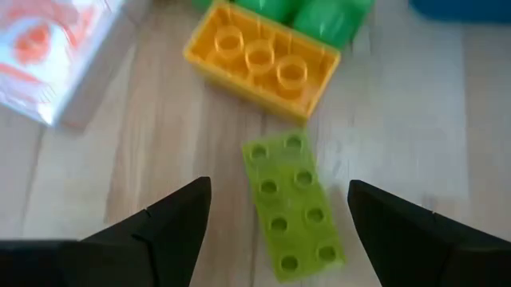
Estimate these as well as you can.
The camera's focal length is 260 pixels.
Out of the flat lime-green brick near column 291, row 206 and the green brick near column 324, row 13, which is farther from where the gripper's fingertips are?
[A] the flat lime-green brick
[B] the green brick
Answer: [B] the green brick
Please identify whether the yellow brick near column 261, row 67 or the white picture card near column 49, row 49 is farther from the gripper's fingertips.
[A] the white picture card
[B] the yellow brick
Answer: [A] the white picture card
